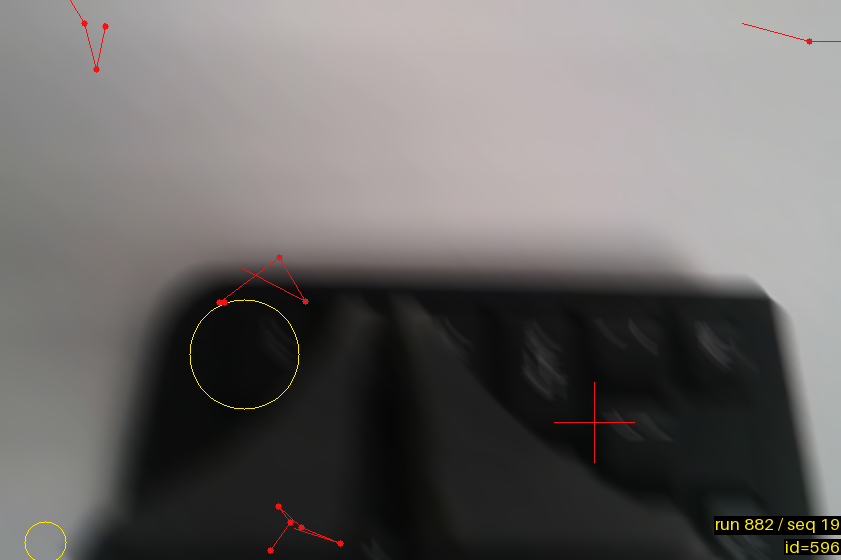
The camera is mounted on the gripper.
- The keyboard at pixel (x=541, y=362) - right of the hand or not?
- Yep.
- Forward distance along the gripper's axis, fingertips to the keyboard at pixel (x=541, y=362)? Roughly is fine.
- Approximately 1 in.
